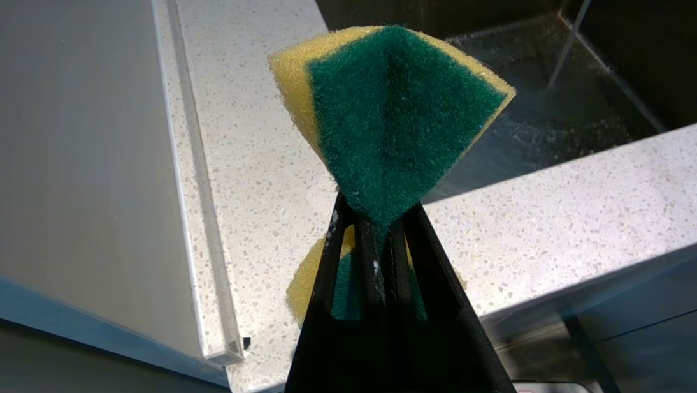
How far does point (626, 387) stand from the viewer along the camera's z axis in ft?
3.000

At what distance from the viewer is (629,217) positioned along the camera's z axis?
33.3cm

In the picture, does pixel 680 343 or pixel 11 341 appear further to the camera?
pixel 680 343

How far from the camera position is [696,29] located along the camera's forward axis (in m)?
0.534

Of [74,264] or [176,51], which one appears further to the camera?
[176,51]

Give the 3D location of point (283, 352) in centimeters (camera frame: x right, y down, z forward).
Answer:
(-4.6, 11.0, 28.7)

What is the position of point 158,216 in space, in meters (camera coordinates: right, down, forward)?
(-0.117, 0.012, 0.251)

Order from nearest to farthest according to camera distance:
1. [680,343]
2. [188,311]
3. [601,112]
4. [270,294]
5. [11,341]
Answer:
1. [11,341]
2. [188,311]
3. [270,294]
4. [601,112]
5. [680,343]

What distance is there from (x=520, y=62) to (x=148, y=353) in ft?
2.201

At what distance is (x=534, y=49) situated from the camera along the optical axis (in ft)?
2.254

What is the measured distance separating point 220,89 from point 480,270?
0.295 meters

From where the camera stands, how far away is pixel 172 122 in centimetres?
34.3

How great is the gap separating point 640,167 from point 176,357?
0.385 metres

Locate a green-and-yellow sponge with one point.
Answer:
(390, 101)

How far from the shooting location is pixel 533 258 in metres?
0.318

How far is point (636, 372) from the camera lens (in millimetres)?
873

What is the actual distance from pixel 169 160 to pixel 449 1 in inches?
20.52

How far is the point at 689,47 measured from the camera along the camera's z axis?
0.548 m
